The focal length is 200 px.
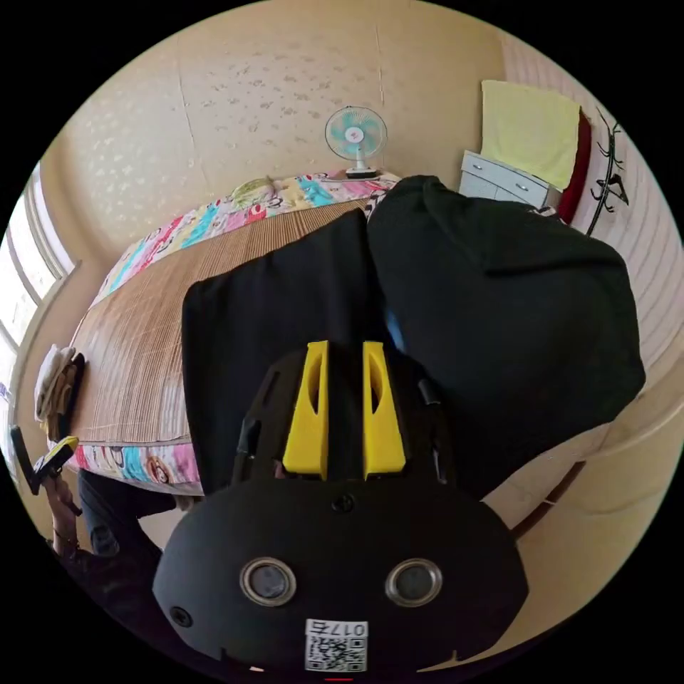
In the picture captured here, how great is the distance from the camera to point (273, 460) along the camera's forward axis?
5.9 centimetres

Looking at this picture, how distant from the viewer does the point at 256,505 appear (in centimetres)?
4.2

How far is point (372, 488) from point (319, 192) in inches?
49.73

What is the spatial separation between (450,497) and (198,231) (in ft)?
4.564

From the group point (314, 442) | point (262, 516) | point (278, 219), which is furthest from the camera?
point (278, 219)

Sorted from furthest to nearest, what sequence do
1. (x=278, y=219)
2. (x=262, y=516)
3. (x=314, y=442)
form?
(x=278, y=219)
(x=314, y=442)
(x=262, y=516)

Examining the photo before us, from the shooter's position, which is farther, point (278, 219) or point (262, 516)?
point (278, 219)

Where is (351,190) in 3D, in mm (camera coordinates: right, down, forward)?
(56, -863, 885)

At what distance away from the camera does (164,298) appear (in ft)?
1.631

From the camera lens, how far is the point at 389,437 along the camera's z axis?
0.223 feet

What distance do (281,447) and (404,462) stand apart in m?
0.043

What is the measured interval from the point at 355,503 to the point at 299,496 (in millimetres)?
15

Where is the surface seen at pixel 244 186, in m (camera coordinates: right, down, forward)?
(-0.689, -1.148, 1.025)

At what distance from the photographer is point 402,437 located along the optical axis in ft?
0.222

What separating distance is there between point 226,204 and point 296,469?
5.459 ft

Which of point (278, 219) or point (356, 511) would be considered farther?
point (278, 219)

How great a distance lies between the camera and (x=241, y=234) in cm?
70.5

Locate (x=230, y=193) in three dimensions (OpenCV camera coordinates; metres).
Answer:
(-0.886, -1.240, 1.151)

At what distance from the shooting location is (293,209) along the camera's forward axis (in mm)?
804

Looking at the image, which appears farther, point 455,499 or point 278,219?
point 278,219

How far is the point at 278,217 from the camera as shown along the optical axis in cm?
75.6

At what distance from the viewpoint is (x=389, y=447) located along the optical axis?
65 mm

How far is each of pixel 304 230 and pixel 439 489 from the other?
78.0cm
